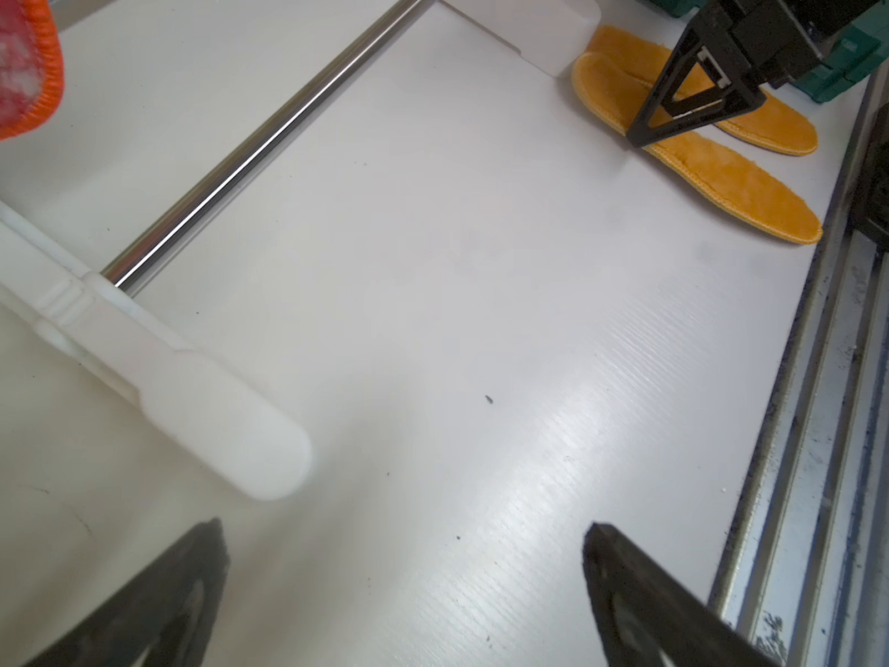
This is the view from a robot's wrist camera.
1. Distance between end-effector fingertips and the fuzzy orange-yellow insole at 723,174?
Around 37.8cm, I'd say.
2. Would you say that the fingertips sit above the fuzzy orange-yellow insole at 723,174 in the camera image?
No.
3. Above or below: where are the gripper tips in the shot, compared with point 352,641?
The gripper tips appear above point 352,641 in the shot.
